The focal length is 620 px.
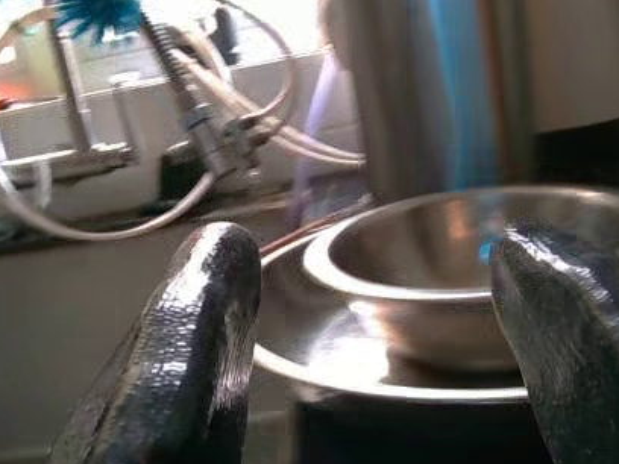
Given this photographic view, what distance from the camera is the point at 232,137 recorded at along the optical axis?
1.462ft

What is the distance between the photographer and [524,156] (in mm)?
364

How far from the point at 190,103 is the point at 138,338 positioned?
0.392 metres

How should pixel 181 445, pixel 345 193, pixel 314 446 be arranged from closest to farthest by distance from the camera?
pixel 181 445
pixel 314 446
pixel 345 193

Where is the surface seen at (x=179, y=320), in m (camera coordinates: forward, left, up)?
(0.069, 0.015, -0.010)

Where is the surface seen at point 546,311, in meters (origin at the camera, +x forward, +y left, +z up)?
(0.081, -0.032, -0.011)

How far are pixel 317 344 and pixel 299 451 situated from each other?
5.6 centimetres

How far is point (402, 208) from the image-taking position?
272 millimetres

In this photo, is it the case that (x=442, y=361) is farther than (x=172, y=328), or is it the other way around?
(x=442, y=361)

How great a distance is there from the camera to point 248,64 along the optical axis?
24.13 inches

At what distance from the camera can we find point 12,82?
63.1 cm

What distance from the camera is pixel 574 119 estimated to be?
0.454 metres

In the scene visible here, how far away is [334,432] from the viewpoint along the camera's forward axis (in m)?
0.197

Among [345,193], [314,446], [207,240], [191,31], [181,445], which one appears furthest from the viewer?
[191,31]

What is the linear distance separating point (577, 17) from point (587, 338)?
1.447 ft

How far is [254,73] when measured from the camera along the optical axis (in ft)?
2.001

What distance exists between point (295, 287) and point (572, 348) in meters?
0.198

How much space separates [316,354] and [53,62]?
1.550 ft

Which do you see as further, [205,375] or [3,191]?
[3,191]

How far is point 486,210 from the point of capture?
26.2cm

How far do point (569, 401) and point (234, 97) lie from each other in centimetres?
49.0

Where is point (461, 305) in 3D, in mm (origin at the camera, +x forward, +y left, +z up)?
(180, -45, -22)
